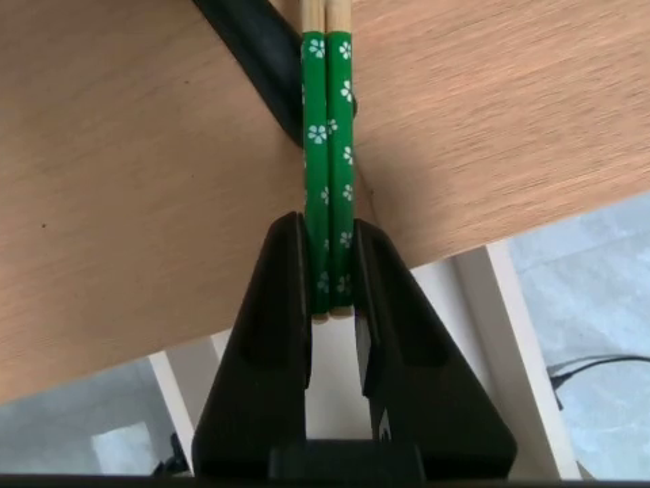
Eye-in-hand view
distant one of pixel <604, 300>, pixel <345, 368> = pixel <604, 300>
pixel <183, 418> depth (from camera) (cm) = 45.6
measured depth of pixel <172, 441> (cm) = 90.5
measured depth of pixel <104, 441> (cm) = 93.5
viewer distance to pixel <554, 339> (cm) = 89.1
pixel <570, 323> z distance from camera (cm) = 88.8
